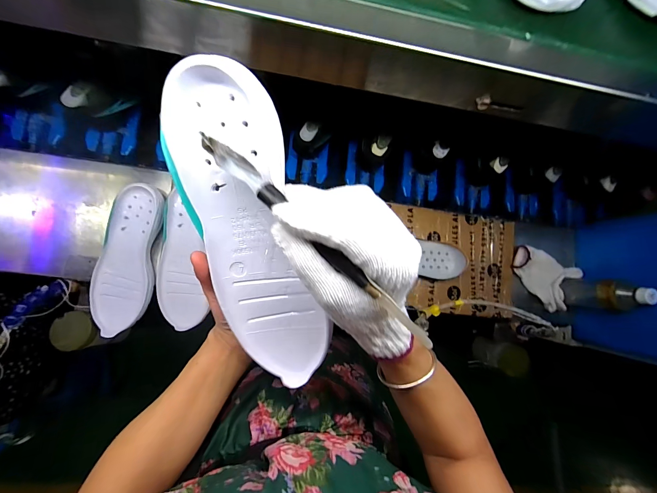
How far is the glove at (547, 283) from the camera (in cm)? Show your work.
Edges: (516, 247), (581, 278)
Actual span ~ 16.0 cm
Apparent span = sqrt((581 - 516)**2 + (278 - 247)**2) = 72 px
Focal length ~ 300 px
Distance from the camera = focal length * actual span / apparent span = 300 * 16.0 / 72 = 66.7 cm
